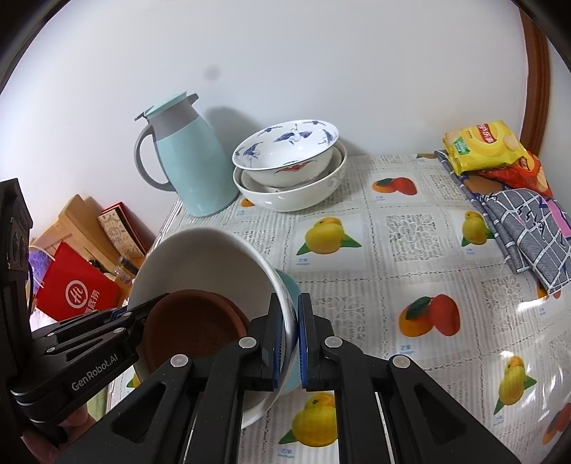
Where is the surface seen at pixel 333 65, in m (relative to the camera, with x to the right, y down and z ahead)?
(0.080, -0.332, 0.306)

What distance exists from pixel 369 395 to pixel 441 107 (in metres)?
0.53

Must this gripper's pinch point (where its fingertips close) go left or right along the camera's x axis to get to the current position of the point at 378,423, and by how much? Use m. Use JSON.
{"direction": "right", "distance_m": 0.022}

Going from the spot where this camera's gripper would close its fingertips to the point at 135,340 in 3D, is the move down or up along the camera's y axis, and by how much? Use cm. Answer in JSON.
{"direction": "down", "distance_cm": 2.1}

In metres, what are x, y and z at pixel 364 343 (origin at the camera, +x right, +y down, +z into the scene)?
(0.080, 0.108, 0.211)

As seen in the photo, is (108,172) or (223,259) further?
(108,172)

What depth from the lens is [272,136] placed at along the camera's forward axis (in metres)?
0.40

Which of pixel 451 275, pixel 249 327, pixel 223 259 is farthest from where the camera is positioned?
pixel 451 275

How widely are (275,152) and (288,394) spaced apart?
1.314 ft

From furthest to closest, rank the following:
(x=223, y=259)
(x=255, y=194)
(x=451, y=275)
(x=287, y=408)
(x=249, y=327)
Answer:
1. (x=255, y=194)
2. (x=451, y=275)
3. (x=287, y=408)
4. (x=223, y=259)
5. (x=249, y=327)

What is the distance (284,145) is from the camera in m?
0.41

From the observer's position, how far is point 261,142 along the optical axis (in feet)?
1.29

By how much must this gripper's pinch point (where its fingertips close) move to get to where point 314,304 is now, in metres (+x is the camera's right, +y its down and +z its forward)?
(0.028, 0.036, 0.125)

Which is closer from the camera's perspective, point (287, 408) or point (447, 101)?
point (287, 408)

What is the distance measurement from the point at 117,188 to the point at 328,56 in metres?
0.70

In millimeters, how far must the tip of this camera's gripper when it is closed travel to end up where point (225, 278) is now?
49

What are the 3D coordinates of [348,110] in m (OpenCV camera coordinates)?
(0.118, -0.267, 0.374)

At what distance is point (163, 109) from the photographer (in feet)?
0.84

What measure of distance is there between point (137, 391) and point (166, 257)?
10.6 centimetres

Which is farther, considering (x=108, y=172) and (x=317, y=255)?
(x=108, y=172)

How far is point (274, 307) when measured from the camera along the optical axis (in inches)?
3.86

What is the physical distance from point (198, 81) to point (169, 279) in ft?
1.36

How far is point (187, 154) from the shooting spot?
0.32 metres

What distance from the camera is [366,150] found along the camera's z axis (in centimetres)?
43.4

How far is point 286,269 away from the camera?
0.29 m

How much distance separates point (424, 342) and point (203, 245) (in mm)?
238

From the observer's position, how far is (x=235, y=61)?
0.993 feet
